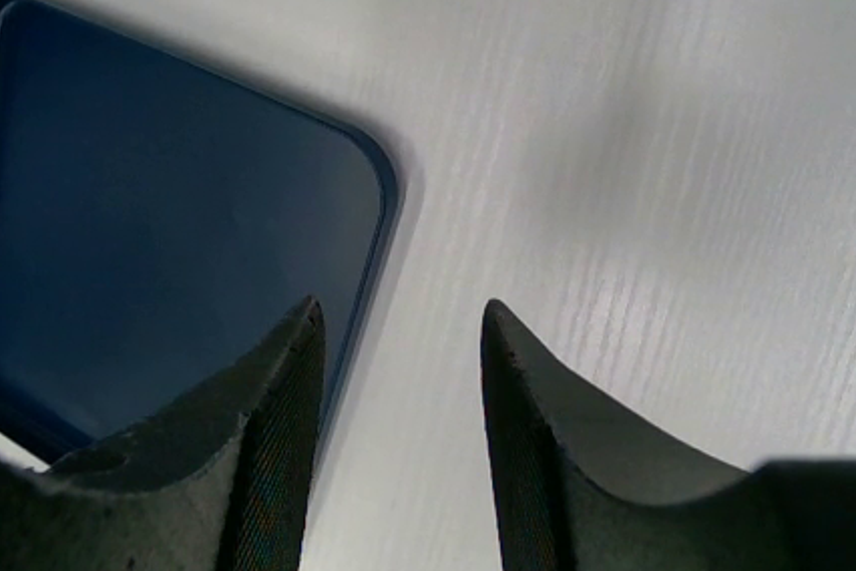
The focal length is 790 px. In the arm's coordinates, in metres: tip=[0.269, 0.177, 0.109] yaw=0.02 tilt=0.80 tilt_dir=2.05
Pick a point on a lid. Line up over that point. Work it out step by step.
Lid: pixel (145, 208)
Spot straight below the gripper: (535, 232)
Gap right in the image ≈ -0.147 m
Gap up in the image ≈ -0.003 m
Image right, in the arm's axes = (cos(yaw), sin(yaw)) = (cos(0.02), sin(0.02)) = (1.000, 0.020)
Image up, in the arm's axes = (-sin(yaw), cos(yaw)) = (-0.020, 1.000)
Move = gap right × image right + gap up × image up = -0.147 × (1.000, 0.020) + (-0.003) × (-0.020, 1.000) = (-0.147, -0.006) m
New position = tip + move = (0.269, 0.177) + (-0.147, -0.006) = (0.122, 0.171) m
Distance to move = √((-0.147)² + (-0.006)²) = 0.147 m
Lined up before moving (within 0.02 m)? 0.147 ≥ 0.02, so no
